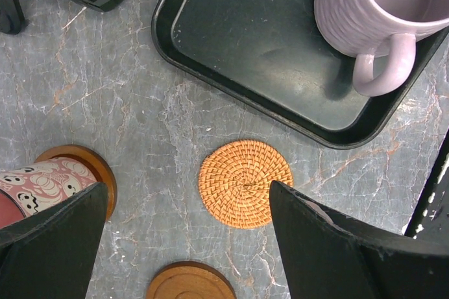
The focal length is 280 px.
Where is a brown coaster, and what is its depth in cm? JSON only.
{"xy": [246, 163], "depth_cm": 29.5}
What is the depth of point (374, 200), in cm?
28.7
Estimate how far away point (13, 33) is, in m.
0.307
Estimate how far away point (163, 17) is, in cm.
27.5
